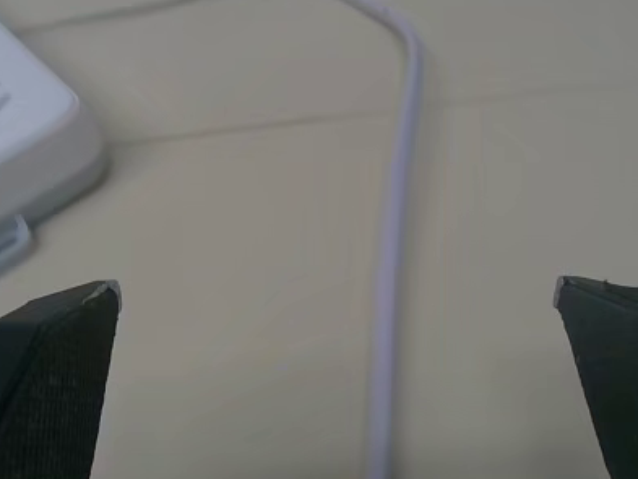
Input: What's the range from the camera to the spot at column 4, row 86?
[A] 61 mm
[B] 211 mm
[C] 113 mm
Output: B
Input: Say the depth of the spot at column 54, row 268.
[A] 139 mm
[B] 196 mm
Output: B
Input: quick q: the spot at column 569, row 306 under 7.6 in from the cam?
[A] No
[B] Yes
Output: B
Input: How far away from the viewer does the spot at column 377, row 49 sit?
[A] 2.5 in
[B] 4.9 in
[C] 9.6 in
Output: C
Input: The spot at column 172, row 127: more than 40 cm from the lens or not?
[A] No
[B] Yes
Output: A
